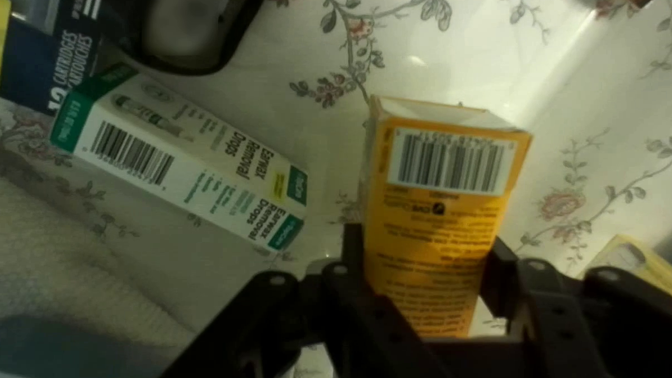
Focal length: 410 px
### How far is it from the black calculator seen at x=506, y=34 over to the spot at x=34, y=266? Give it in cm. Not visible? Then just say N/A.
N/A

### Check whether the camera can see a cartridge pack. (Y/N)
Y

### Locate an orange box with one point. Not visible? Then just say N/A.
x=442, y=216

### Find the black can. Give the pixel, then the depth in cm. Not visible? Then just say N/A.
N/A

